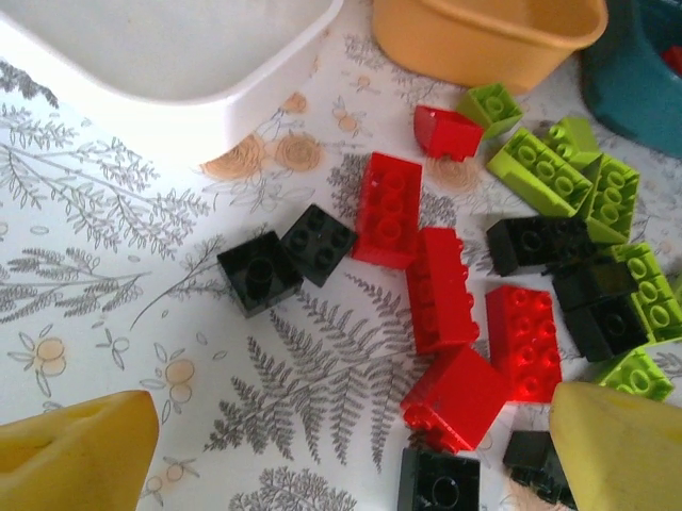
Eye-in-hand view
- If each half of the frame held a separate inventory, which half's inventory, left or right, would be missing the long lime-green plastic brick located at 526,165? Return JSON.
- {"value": "left"}
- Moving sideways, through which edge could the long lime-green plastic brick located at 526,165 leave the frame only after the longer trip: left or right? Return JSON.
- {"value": "left"}
